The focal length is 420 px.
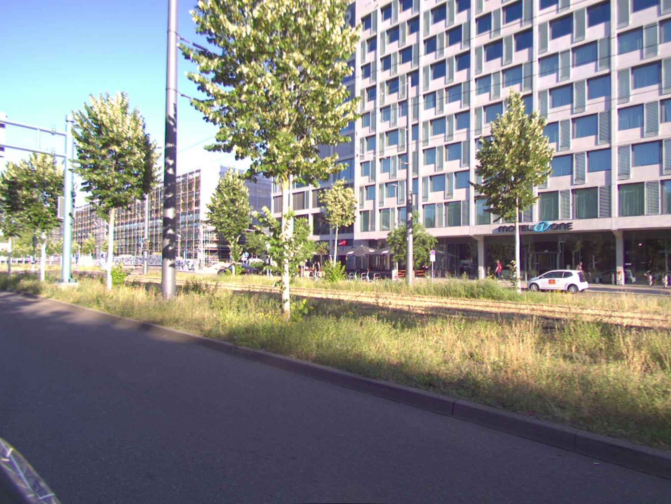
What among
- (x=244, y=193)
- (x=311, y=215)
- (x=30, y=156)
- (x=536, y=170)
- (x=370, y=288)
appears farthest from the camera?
(x=311, y=215)

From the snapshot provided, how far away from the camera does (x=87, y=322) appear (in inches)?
391

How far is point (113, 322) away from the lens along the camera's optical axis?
385 inches

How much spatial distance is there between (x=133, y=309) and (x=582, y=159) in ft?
113

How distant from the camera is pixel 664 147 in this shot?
29.1 m

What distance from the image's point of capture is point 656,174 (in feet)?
96.1

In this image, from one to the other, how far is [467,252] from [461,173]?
1541 inches

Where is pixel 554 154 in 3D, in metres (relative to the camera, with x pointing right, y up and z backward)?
(8.37, 3.60, -15.76)

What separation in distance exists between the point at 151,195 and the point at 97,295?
431cm

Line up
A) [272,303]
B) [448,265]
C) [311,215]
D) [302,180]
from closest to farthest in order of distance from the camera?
[302,180] < [272,303] < [448,265] < [311,215]

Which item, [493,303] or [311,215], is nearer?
[493,303]

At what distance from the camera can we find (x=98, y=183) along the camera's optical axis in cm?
1542

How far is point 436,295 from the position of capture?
1625 centimetres

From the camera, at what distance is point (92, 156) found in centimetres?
1483

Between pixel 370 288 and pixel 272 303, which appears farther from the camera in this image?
pixel 370 288

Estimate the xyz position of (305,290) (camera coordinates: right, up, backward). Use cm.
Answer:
(-140, -176, -1952)

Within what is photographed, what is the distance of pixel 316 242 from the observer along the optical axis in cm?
5732

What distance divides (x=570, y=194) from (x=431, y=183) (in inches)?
523

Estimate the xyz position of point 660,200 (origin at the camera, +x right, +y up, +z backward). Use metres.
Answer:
(23.09, 3.56, -29.15)

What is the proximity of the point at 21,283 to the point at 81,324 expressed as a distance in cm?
1442

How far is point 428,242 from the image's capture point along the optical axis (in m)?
34.4

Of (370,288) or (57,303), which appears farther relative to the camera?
(370,288)

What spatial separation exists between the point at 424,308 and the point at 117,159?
11470 millimetres
